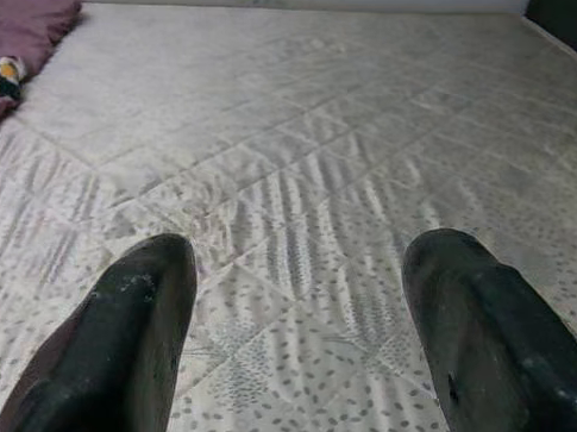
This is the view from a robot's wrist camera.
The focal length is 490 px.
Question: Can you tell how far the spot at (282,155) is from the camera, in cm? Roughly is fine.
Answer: 77 cm

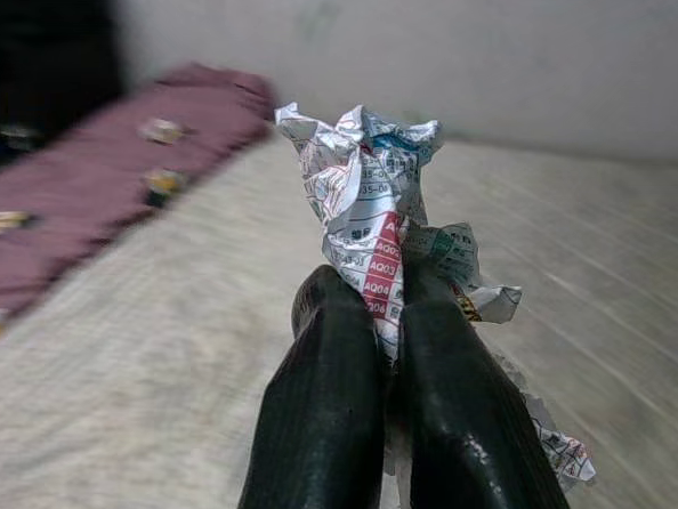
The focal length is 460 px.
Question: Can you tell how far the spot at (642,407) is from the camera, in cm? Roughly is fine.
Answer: 53 cm

